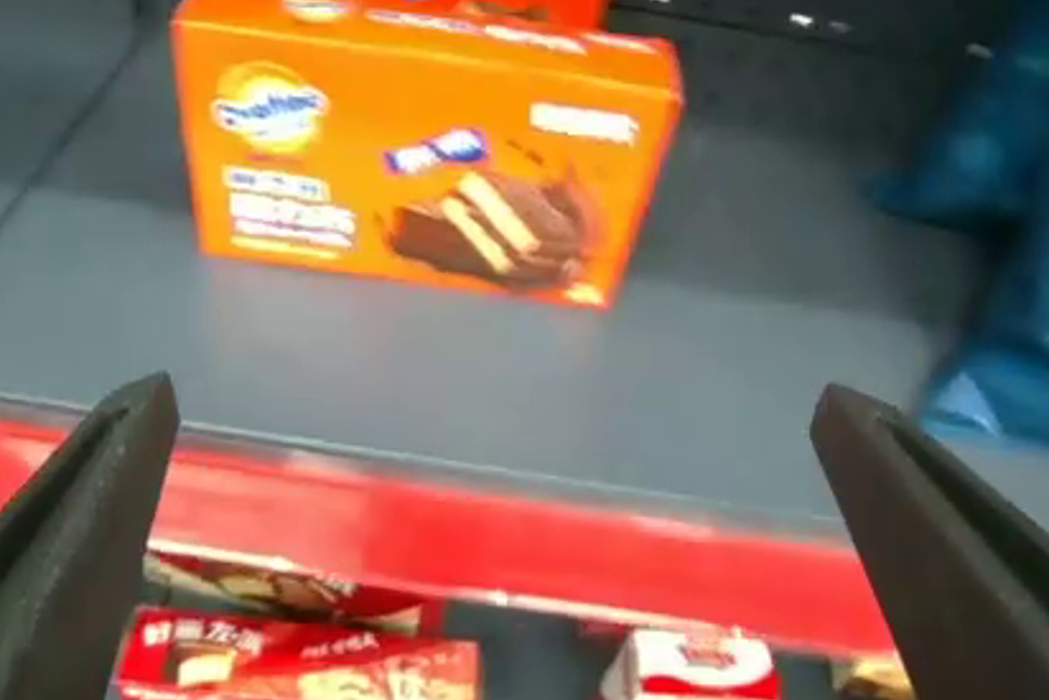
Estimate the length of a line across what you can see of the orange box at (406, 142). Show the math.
Real size ≈ 17.9 cm
Edge pixels: (184, 110), (652, 178)
Size in the image = √((652 − 184)² + (178 − 110)²) = 473 px
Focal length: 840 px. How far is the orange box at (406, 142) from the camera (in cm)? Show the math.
Depth = focal length × real size / size in the image = 840 × 17.9 / 473 = 31.8 cm
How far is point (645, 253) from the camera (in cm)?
40.3
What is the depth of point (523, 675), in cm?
70.0
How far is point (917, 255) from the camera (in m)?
0.431
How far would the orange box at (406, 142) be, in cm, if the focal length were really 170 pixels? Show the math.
Depth = focal length × real size / size in the image = 170 × 17.9 / 473 = 6.4 cm
